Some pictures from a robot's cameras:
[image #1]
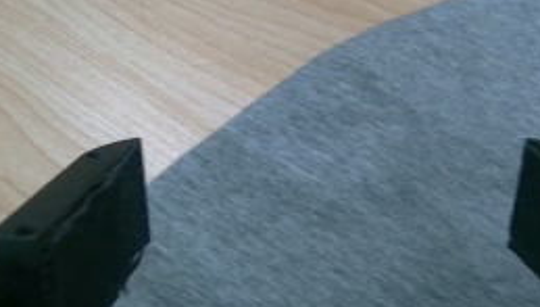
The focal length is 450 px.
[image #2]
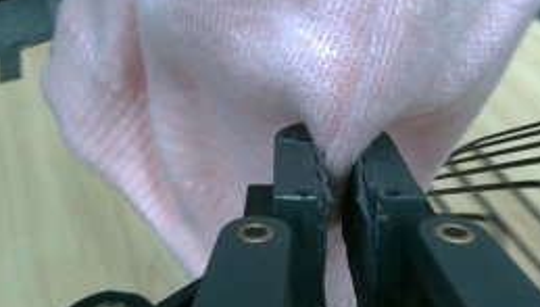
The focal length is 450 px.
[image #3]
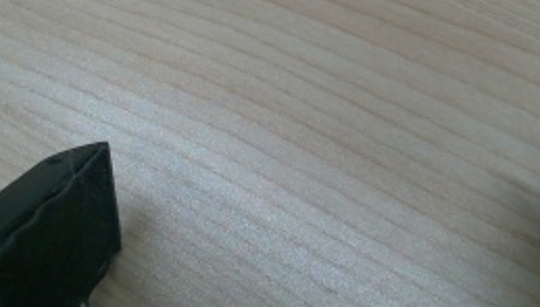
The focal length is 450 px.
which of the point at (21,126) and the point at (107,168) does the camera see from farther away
The point at (21,126).
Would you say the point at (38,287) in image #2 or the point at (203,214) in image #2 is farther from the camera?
The point at (38,287) in image #2.
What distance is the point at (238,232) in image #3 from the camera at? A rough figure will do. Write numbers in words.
Ten centimetres.
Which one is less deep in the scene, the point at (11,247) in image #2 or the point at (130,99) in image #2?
The point at (130,99) in image #2.
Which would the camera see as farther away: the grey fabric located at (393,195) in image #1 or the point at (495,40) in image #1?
The point at (495,40) in image #1.
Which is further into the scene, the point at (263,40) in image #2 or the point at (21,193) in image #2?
The point at (21,193) in image #2.
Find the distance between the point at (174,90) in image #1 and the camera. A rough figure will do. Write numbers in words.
Fifteen centimetres.
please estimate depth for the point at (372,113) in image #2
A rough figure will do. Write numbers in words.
Nine centimetres.
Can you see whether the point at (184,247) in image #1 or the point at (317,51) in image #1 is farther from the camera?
The point at (317,51) in image #1.
